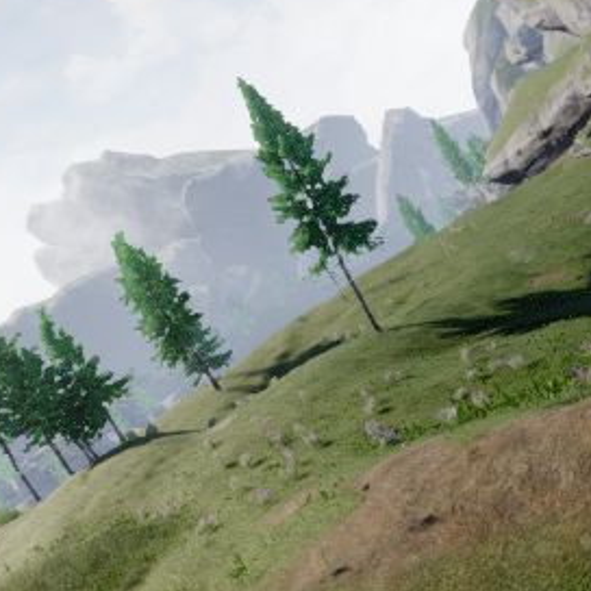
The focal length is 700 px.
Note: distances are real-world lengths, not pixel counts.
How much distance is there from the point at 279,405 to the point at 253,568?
15.3 metres

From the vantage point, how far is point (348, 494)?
17654mm

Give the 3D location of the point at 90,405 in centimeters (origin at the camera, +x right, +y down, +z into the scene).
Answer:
(-1325, 692, 4515)

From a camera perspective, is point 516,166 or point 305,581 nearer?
point 305,581

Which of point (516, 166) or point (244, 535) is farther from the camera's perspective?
point (516, 166)

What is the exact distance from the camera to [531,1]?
76.9 meters

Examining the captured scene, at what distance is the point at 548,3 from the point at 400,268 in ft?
130

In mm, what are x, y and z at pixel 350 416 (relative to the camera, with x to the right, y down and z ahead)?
(2073, 4485, 26822)

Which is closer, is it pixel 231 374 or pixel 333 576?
pixel 333 576

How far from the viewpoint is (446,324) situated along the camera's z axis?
34.8m

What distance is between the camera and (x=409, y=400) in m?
25.3

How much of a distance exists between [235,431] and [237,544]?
13.0 m

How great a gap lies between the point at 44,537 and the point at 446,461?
2350 cm

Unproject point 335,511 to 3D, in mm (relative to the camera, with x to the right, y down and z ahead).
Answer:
(952, 5159, 17248)

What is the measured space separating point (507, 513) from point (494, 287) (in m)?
25.2

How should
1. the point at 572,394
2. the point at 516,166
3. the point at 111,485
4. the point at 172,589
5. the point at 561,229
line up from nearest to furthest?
the point at 572,394, the point at 172,589, the point at 111,485, the point at 561,229, the point at 516,166

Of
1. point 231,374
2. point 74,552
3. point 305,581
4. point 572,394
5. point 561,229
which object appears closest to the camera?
point 305,581

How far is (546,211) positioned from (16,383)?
37.7 meters

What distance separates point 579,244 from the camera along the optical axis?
1461 inches

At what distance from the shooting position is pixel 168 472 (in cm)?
3298

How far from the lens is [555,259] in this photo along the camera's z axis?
1453 inches

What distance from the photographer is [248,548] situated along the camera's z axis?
754 inches

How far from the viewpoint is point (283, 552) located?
1730 centimetres
